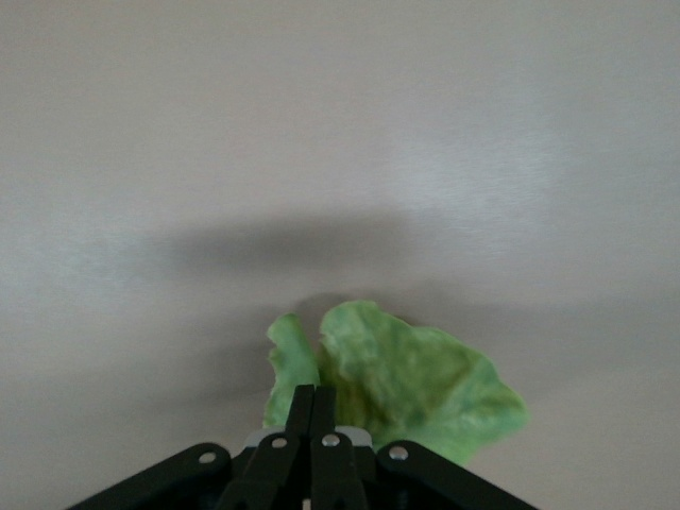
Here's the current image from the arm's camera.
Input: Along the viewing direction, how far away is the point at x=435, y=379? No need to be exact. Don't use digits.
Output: seven inches
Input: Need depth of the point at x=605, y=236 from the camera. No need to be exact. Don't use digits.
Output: eight inches
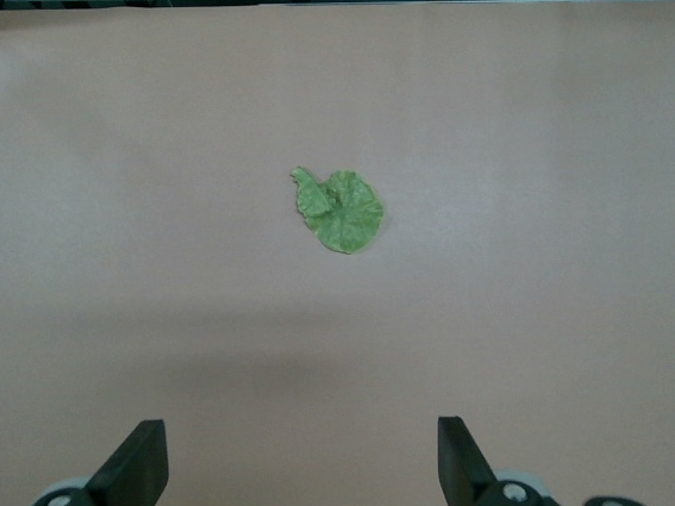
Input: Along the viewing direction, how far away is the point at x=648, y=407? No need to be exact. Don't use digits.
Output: twenty-five inches
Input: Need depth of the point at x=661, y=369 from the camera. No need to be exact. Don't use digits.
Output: twenty-five inches
